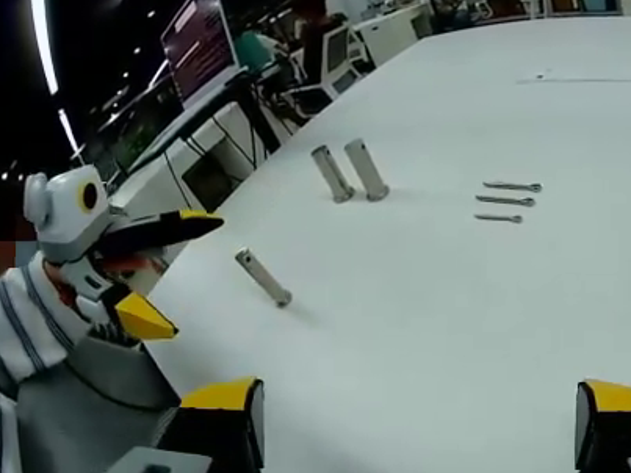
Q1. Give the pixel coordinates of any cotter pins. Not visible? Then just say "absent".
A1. (506, 201)

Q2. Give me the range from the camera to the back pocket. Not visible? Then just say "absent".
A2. absent

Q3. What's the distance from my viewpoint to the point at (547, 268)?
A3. ~17.7 cm.

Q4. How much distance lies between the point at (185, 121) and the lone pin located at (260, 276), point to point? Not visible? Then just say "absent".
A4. ~41.3 cm.

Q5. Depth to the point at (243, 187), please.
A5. ~60.0 cm.

